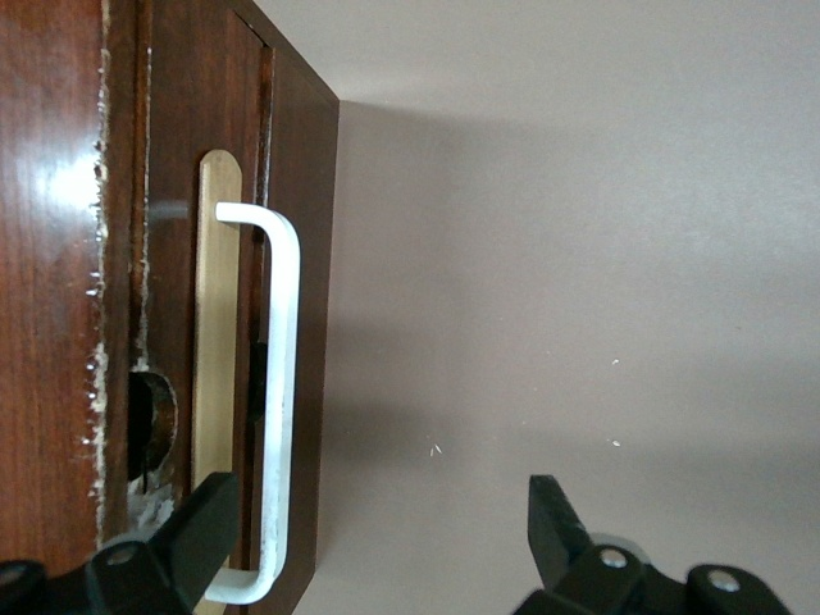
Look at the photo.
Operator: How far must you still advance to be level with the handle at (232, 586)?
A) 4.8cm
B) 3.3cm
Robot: B
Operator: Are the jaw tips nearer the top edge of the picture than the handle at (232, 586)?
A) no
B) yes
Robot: B
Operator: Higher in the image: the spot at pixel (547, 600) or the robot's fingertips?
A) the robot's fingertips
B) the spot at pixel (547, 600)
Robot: A
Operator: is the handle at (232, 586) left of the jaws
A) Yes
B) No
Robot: A
